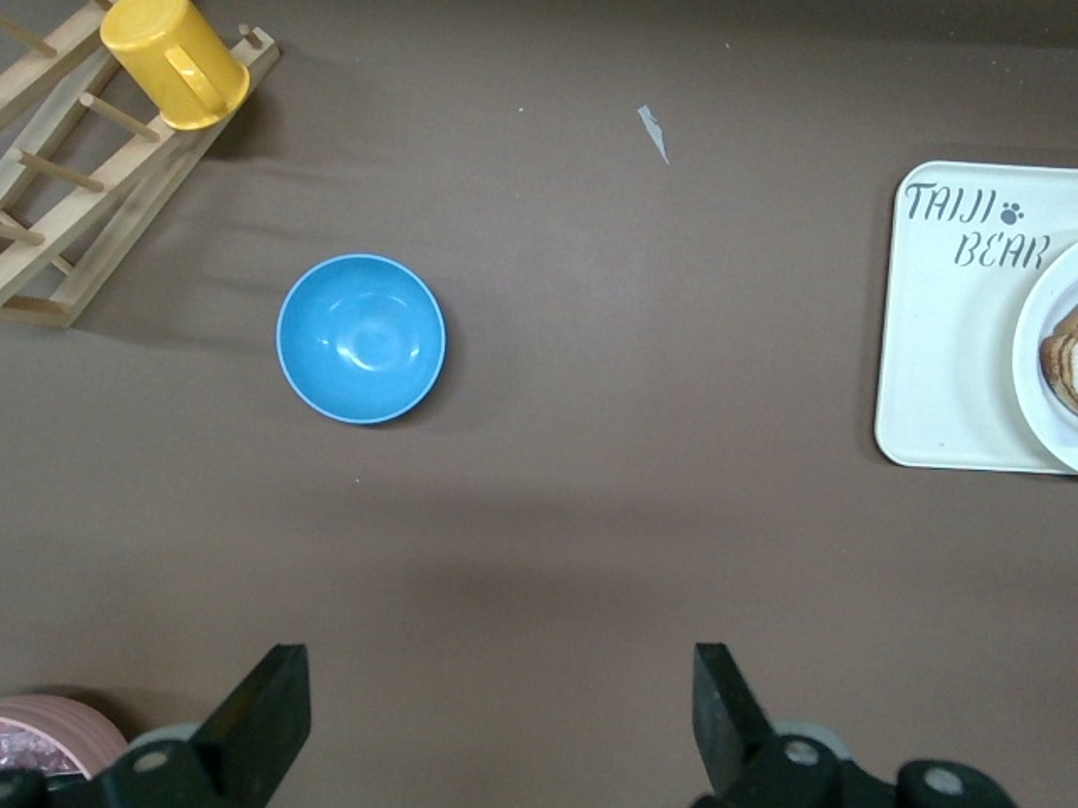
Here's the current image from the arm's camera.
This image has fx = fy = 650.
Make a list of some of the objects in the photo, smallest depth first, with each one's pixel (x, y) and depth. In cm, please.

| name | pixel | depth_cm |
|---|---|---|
| yellow mug | [194, 81] | 45.5 |
| pink bowl | [83, 734] | 52.9 |
| blue bowl | [361, 339] | 55.7 |
| wooden mug rack | [51, 268] | 56.0 |
| white tray | [971, 241] | 56.7 |
| white plate | [1055, 295] | 56.9 |

